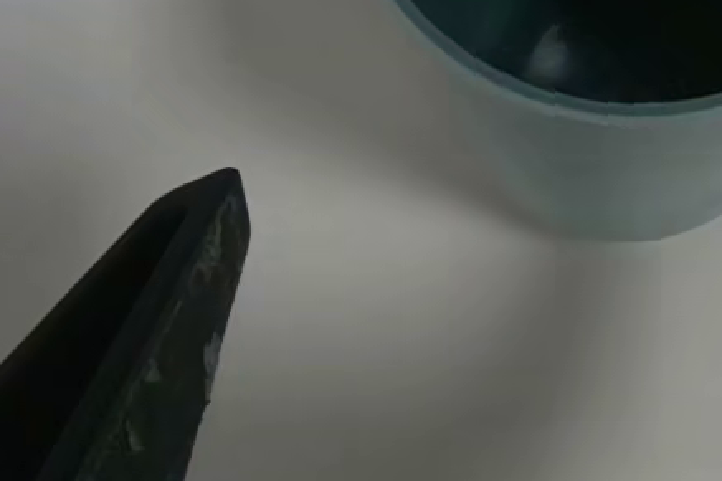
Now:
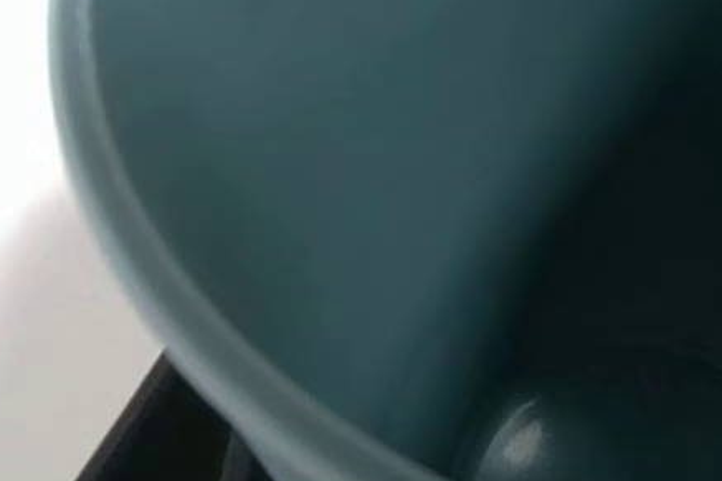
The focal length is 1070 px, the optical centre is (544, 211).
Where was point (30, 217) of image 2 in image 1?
out of view
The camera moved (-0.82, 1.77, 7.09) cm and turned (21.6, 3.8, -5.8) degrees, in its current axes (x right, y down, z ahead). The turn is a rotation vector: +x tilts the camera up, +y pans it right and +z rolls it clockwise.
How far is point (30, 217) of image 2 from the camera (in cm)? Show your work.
In image 1: out of view, so can't triangulate
Depth by eye ≈ 17.9 cm
